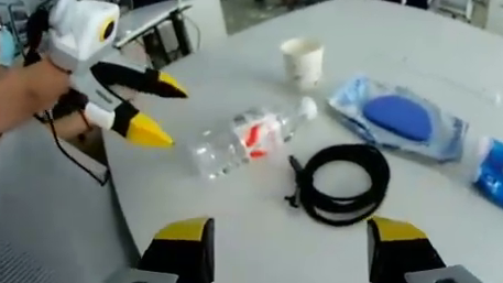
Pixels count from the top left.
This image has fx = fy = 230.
Operator: Estimate the distance between the camera and the paper cup at pixel (308, 63). Give it in cm. Return JSON.
Robot: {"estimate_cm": 35.9}
Operator: How broad is the paper cup at pixel (308, 63) in cm? Return JSON.
Robot: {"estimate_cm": 5.9}
